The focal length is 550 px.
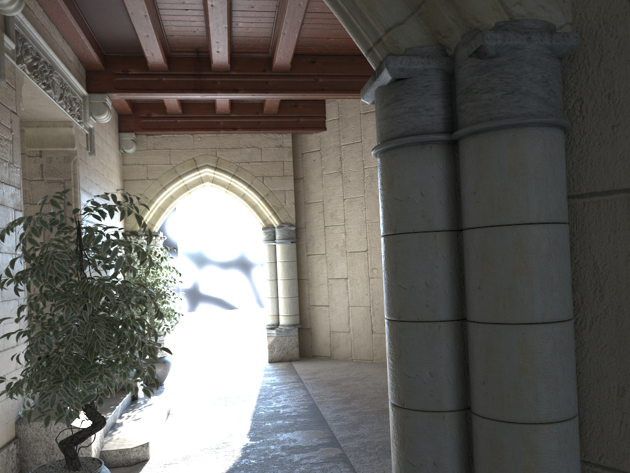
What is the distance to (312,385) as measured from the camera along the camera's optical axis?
555cm

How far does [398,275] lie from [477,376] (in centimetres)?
32

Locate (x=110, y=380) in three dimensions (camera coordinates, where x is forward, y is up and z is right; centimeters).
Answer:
(238, -52, -89)

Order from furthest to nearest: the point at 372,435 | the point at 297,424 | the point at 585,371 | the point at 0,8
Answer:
the point at 297,424, the point at 372,435, the point at 0,8, the point at 585,371

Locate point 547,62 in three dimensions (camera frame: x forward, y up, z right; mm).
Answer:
(1282, 469, 546)

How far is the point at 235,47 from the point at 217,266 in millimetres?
4202

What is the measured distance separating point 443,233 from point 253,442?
2.85 meters

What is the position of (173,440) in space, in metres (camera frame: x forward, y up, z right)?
(3.94, -1.29, -1.02)

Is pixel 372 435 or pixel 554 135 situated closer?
pixel 554 135

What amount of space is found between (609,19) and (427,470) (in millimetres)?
1203

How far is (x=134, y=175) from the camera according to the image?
22.2ft

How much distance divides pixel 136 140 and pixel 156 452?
14.2ft

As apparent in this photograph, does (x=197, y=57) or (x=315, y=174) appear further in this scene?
(x=315, y=174)

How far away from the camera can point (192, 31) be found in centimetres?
482

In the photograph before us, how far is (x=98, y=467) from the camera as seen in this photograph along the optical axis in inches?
99.7

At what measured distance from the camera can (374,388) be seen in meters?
5.28

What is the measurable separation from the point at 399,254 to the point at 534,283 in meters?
0.35

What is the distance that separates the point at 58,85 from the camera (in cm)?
416

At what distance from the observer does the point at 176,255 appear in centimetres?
865

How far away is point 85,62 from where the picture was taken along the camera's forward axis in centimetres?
495

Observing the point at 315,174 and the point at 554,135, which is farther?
the point at 315,174

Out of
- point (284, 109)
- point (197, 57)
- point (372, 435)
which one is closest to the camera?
point (372, 435)

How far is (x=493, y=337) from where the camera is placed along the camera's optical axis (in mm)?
1302
